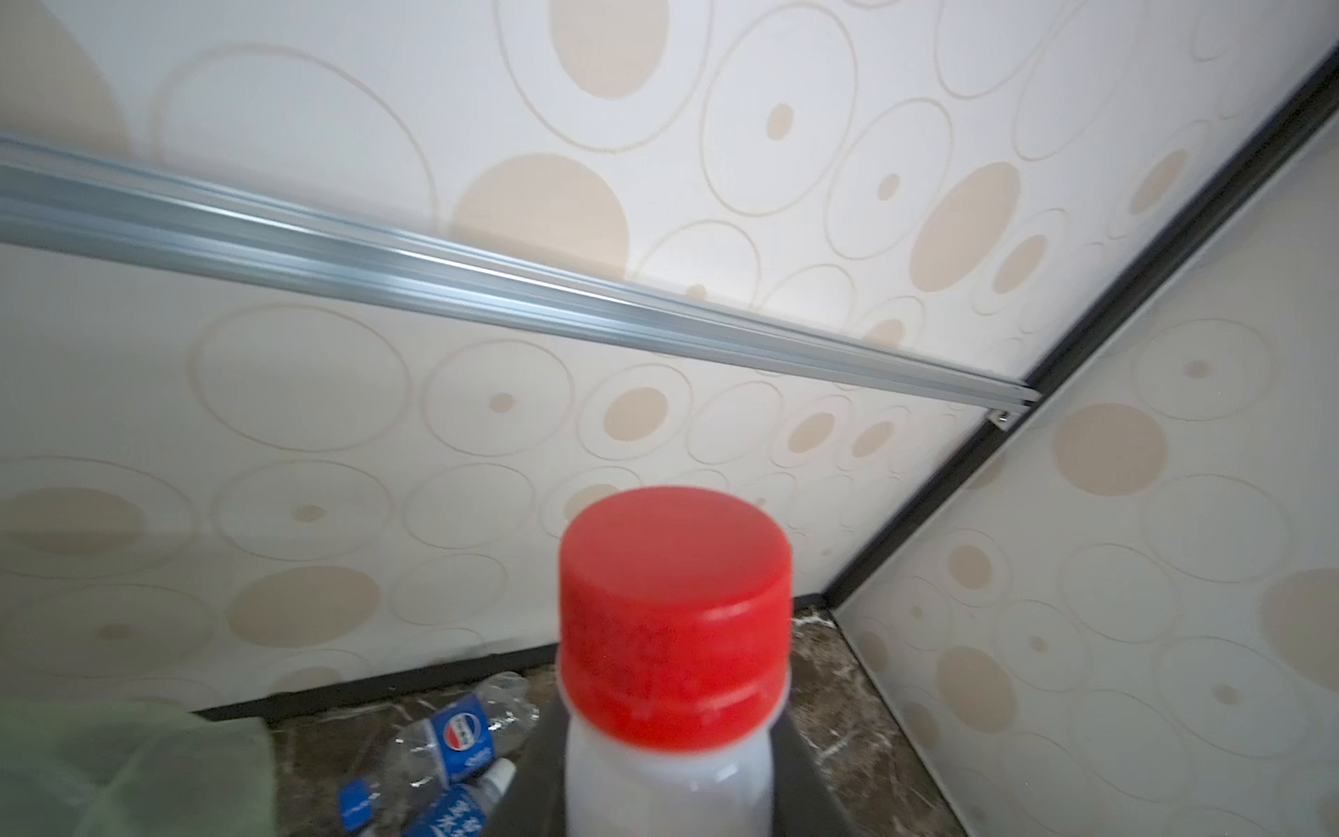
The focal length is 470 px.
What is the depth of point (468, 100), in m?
0.22
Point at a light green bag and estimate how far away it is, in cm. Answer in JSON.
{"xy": [127, 794], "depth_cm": 15.7}
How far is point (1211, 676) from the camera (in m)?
0.48
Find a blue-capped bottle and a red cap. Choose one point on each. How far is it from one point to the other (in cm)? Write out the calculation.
Blue-capped bottle: at (448, 745), depth ≈ 40.1 cm
Red cap: at (671, 559), depth ≈ 6.7 cm
Offset across the image ≈ 30.6 cm
Depth offset = 40.1 − 6.7 = 33.4 cm
Total distance = √(offset across the image² + depth offset²) = √(30.6² + 33.4²) = 45.3 cm
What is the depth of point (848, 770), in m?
0.59
